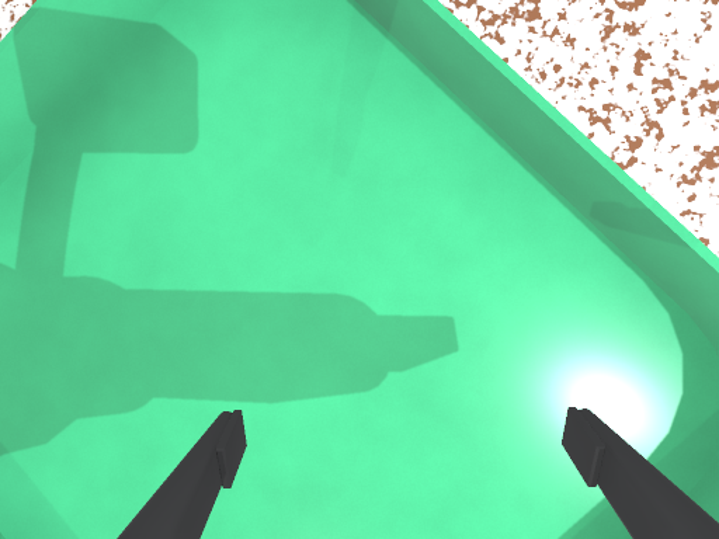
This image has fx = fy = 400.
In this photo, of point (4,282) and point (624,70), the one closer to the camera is point (624,70).
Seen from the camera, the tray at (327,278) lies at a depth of seventeen centimetres.
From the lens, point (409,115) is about seventeen centimetres away.
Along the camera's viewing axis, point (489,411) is sixteen centimetres out.
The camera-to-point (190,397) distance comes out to eighteen centimetres.
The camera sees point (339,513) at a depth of seventeen centimetres.
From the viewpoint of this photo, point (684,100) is sixteen centimetres away.
